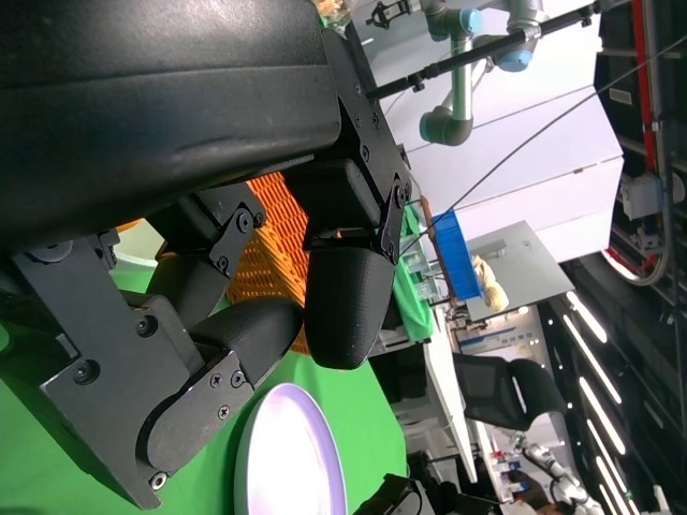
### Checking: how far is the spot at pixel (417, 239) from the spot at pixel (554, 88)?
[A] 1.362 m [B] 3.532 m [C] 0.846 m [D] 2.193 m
A

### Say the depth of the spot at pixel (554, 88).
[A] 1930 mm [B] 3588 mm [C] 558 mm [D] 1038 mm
A

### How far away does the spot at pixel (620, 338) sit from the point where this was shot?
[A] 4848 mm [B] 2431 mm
A

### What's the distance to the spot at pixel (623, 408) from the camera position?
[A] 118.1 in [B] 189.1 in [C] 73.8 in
B

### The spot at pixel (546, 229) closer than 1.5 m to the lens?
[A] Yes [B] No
B

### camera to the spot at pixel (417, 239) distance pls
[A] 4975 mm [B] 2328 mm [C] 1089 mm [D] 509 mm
C

